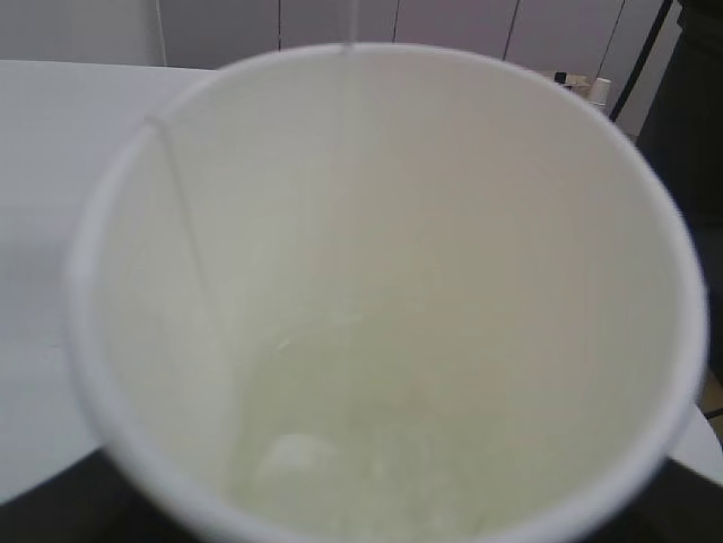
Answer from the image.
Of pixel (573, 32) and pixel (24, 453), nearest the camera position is pixel (24, 453).
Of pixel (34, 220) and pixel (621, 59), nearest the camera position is pixel (34, 220).
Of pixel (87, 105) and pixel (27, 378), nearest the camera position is pixel (27, 378).
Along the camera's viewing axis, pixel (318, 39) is 178.1 centimetres out.
